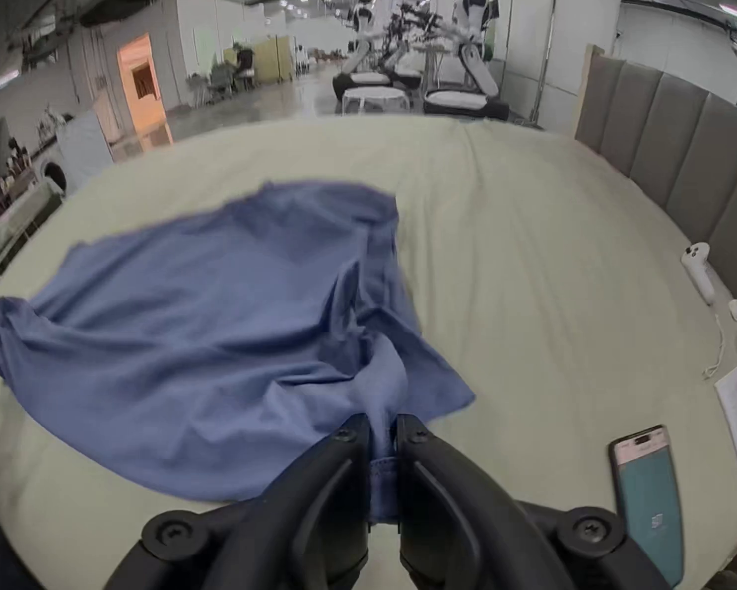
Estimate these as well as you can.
The depth of the spot at (570, 248) is 308 millimeters.
The depth of the spot at (185, 478) is 129 millimeters.
The depth of the spot at (215, 168) is 518 millimeters.
